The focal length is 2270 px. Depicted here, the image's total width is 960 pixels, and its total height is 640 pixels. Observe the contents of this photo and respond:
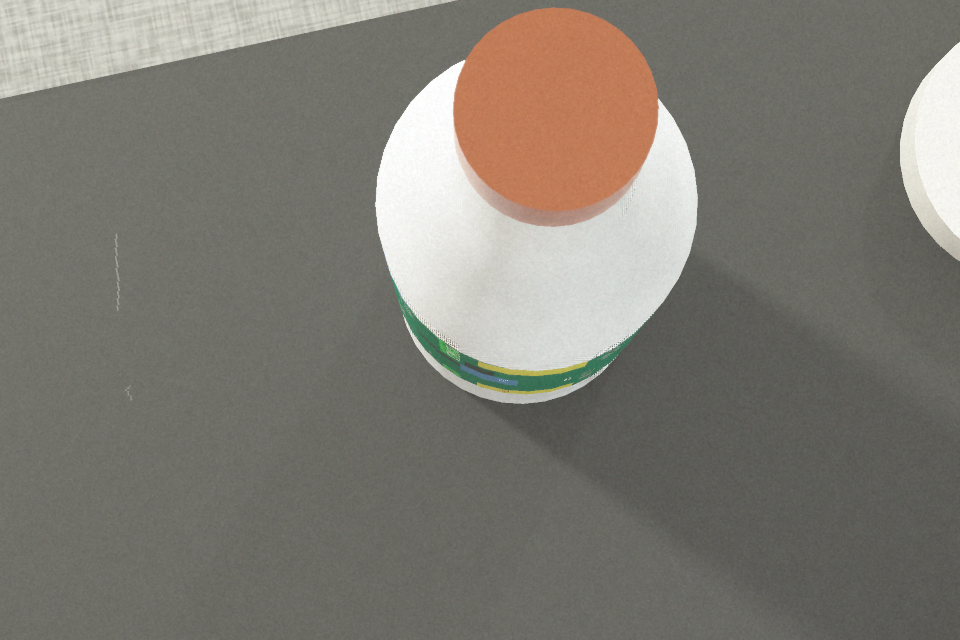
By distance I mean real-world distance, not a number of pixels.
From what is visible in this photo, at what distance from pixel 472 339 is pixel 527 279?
1.24 inches

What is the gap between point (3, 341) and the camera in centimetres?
55.8

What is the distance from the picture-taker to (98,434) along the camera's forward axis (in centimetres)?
55.6

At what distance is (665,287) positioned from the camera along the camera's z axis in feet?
1.372

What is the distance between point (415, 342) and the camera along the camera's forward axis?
548mm

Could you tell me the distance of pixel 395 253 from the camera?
41.7 cm

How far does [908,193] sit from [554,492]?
0.114 metres

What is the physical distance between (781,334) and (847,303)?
0.018 m

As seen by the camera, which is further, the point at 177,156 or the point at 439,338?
the point at 177,156

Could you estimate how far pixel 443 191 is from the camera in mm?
387

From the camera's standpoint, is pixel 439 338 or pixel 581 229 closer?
pixel 581 229

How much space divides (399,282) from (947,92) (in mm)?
185

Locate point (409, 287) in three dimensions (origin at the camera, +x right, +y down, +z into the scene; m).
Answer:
(-0.013, -0.006, 0.418)

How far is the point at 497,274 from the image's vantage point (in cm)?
39.0

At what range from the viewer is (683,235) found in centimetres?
41.6

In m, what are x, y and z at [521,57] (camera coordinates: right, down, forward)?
(0.006, -0.038, 0.331)

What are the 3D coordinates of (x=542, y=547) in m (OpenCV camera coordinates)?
(0.015, 0.056, 0.554)

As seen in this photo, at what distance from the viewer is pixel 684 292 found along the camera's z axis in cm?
56.0

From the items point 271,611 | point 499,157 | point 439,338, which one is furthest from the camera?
point 271,611

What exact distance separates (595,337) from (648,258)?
0.020 m

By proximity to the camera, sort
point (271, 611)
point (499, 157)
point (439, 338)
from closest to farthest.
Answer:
point (499, 157) < point (439, 338) < point (271, 611)

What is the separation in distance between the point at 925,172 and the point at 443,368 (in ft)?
0.412

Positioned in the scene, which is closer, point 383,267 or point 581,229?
point 581,229
